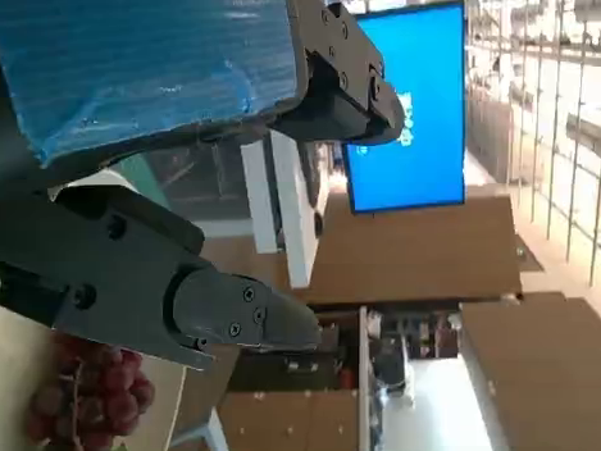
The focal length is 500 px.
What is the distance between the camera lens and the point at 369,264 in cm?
389.4

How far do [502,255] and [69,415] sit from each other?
3.818 metres

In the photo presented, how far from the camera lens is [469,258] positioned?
378.9 cm

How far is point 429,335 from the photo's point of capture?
3.591 meters

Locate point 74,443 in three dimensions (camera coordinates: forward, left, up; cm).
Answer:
(33.8, 15.1, -14.6)

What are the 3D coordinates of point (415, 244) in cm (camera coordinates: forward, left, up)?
(390.7, -90.1, -14.5)

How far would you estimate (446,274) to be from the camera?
12.344 ft

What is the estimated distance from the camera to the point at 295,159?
1324 millimetres

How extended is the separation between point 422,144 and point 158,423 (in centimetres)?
117.1

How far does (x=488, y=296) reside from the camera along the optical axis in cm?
364.4

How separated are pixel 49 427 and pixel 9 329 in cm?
7.3

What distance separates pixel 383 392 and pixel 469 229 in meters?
1.505

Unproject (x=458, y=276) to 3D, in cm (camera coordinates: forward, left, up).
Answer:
(374.4, -118.3, -38.0)

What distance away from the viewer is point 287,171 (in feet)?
4.261

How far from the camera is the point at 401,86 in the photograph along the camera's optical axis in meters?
1.384

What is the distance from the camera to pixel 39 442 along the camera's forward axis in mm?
338

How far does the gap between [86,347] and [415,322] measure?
3484 mm
